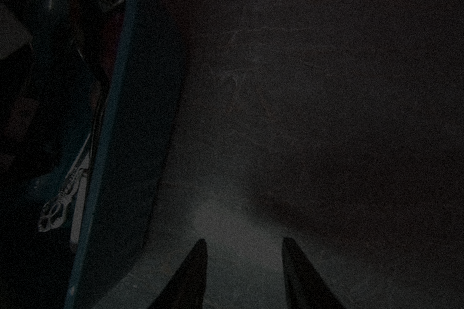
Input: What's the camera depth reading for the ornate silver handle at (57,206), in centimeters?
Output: about 16.7 cm
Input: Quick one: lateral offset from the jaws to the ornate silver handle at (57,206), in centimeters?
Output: left by 18.1 cm
